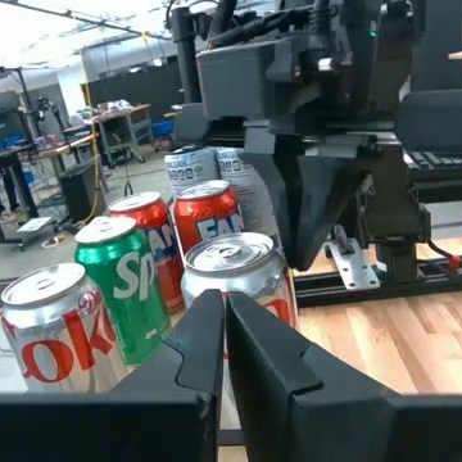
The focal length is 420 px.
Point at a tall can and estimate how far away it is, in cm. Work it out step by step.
Location: (191, 168)
Endpoints: (169, 175), (215, 159)
Size in the image = √((215 − 169)² + (175 − 159)²) = 49 px
Physical size ≈ 5.1 cm
Distance from the camera = focal length × physical size / size in the image = 420 × 5.1 / 49 = 43.7 cm
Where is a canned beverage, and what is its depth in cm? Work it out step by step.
Location: (60, 335)
Endpoints: (14, 350), (108, 317)
Size in the image = √((108 − 14)² + (350 − 317)²) = 100 px
Physical size ≈ 5.9 cm
Distance from the camera = focal length × physical size / size in the image = 420 × 5.9 / 100 = 24.8 cm
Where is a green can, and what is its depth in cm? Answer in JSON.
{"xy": [114, 256], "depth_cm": 32.6}
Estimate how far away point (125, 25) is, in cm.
524.0
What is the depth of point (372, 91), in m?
0.216
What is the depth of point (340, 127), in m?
0.224
